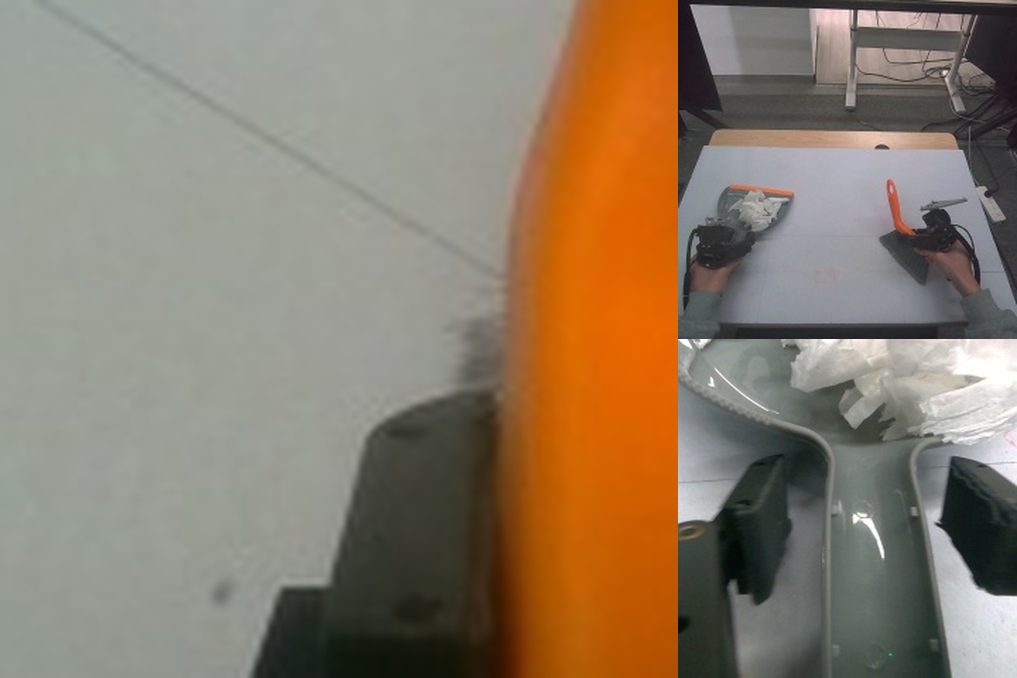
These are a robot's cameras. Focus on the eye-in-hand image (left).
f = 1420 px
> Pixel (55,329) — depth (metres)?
About 0.19m.
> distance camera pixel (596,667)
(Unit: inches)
About 3in.
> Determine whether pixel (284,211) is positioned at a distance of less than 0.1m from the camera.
Nope.
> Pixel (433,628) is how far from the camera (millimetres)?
About 75mm.
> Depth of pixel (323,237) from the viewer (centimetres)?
About 18cm.
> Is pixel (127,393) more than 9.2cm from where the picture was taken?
Yep.
